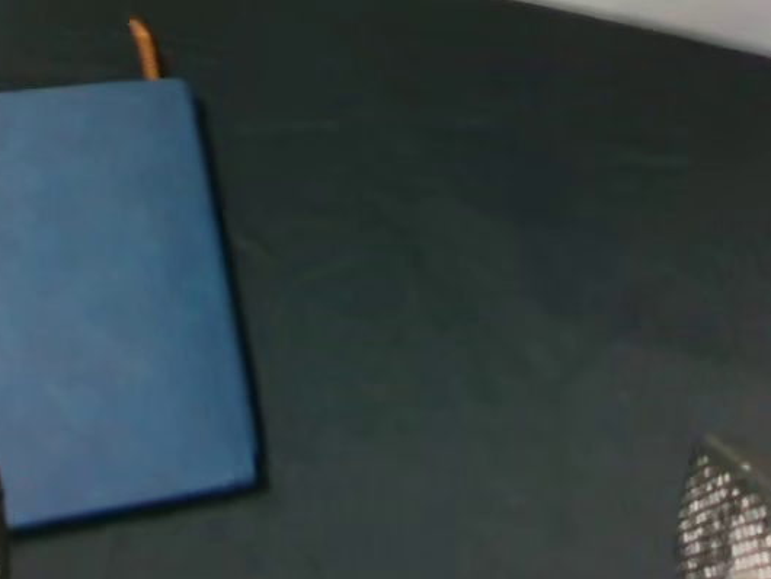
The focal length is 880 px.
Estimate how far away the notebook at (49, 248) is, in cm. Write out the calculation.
True span: about 21.9 cm
Endpoints: (32, 89), (81, 523)
Span in the image = sqrt((81 - 32)^2 + (523 - 89)^2) = 437 px
Distance from the camera = focal length * true span / span in the image = 880 * 21.9 / 437 = 44.1 cm
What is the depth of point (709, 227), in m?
0.505
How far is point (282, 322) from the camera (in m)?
0.447
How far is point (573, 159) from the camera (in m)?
0.510
